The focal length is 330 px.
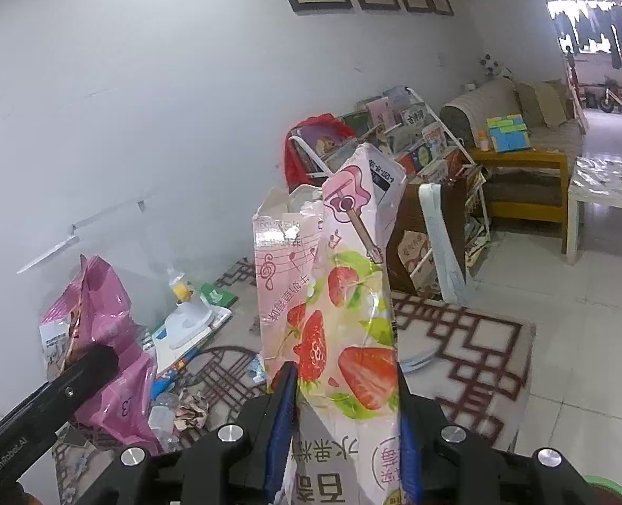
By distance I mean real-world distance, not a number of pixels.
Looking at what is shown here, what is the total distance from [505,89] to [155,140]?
107.07 inches

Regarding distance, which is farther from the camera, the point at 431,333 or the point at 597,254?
the point at 597,254

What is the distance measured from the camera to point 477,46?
244.9 centimetres

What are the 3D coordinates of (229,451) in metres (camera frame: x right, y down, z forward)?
(-0.021, 0.048, 0.068)

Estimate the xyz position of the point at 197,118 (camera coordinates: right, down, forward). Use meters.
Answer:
(-0.368, -0.437, 0.949)

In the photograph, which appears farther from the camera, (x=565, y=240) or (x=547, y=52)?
(x=547, y=52)

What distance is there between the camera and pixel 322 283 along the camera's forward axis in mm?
107

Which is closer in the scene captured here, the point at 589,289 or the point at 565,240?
the point at 589,289

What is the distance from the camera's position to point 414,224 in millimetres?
552

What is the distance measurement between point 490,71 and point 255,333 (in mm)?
3327

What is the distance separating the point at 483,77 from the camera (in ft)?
8.362

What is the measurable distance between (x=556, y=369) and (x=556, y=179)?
104.0 centimetres

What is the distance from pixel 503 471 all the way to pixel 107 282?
0.215m

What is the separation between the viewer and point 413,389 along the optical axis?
1.361 ft

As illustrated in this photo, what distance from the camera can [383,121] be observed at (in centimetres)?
140.1

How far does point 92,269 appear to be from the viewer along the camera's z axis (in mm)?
169

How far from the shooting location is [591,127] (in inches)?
110.87

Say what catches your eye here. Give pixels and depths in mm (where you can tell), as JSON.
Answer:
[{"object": "green bin", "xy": [619, 497]}, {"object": "strawberry carton", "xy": [339, 360], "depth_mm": 95}]
